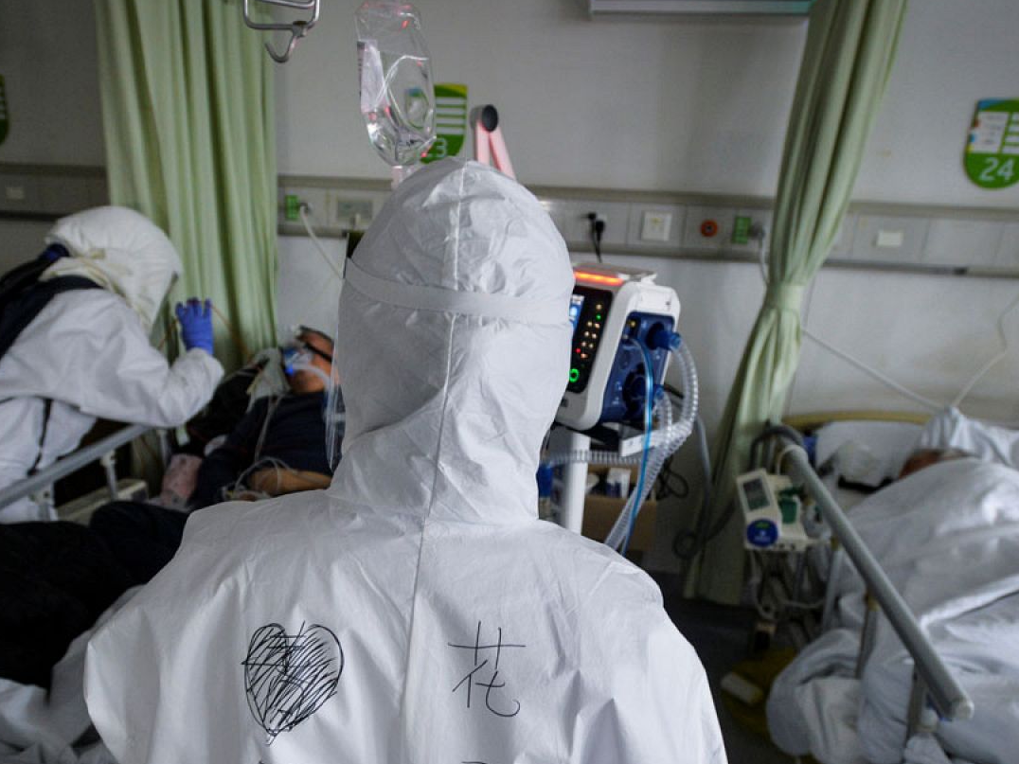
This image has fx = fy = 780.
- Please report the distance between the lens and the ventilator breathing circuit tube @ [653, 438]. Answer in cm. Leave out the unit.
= 135
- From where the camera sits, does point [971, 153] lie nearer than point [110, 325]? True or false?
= false
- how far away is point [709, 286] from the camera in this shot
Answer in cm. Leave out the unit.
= 235
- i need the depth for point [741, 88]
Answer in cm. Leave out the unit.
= 219
